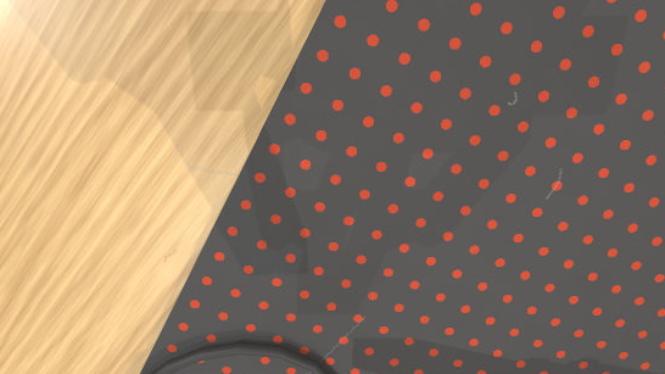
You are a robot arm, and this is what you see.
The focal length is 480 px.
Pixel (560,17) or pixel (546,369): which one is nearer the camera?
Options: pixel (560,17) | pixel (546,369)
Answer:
pixel (560,17)
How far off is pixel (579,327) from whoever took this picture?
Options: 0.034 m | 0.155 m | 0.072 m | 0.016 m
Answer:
0.155 m
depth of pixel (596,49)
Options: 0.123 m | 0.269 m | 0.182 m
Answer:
0.123 m
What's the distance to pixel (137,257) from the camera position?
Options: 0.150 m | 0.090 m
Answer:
0.150 m
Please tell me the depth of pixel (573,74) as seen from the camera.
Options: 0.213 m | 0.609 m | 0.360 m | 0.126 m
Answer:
0.126 m
